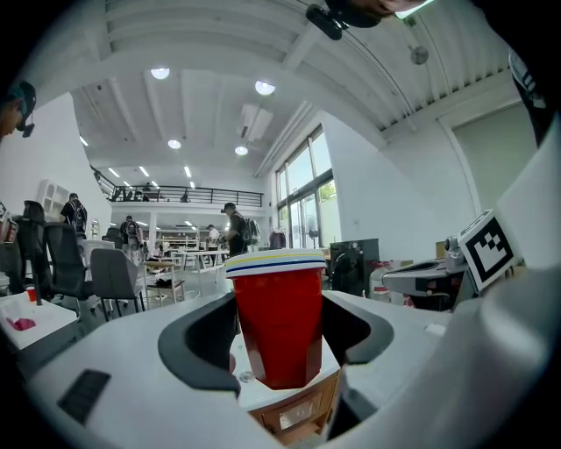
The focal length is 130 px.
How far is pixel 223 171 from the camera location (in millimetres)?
6294

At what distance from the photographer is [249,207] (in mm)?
6379

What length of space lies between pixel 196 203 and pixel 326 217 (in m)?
5.322

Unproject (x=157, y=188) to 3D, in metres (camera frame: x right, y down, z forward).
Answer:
(-5.726, -1.739, 4.818)

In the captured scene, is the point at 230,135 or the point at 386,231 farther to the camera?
the point at 230,135

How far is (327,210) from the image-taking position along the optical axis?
3483 mm

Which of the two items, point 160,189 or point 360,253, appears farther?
point 160,189

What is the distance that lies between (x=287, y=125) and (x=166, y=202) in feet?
18.977

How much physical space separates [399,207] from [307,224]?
275.3 centimetres

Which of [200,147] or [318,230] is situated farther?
[200,147]

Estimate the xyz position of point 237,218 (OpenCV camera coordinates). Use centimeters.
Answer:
(-65.7, -9.8, 200.7)

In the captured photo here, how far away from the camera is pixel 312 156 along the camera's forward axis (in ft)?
12.570

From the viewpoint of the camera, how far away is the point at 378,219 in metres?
1.949

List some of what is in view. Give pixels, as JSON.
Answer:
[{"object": "cup", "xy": [279, 315]}]

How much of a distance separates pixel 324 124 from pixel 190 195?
6.161m

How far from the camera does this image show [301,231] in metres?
4.474

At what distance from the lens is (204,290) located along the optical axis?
88.02 inches

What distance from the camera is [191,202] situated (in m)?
5.391
